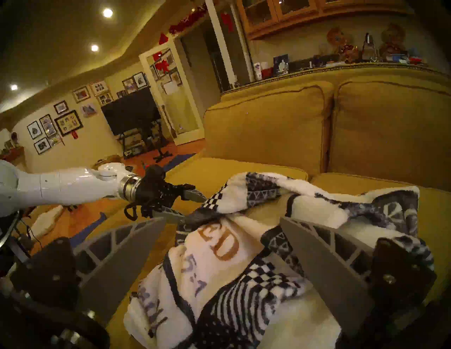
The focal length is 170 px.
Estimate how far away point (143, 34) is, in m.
2.922
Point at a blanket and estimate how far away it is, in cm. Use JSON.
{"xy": [218, 287], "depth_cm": 19.4}
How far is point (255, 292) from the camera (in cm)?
16.7
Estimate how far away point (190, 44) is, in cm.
316.4
